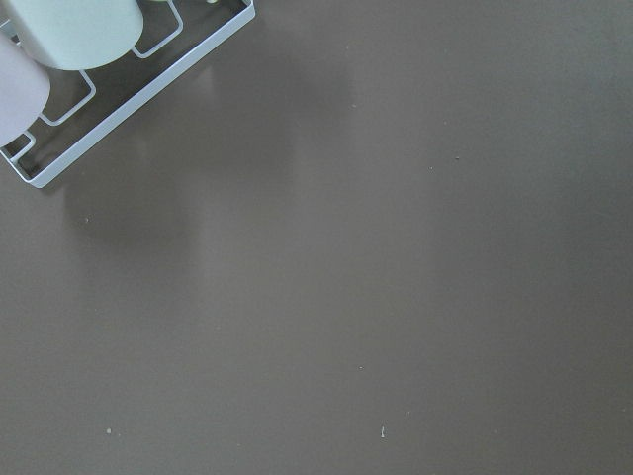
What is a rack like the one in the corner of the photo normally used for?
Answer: Holding or drying cups
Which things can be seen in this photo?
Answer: A white wire rack, a pale green cup and a pale pinkish cup are on a grey-brown surface.
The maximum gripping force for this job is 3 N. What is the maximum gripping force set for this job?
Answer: The maximum gripping force is 3 N.
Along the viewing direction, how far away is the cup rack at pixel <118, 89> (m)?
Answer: 0.365m
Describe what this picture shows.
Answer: A mostly empty grey-brown surface with a few small specks is seen from above, with part of a white rack holding pastel cups in the top left corner.
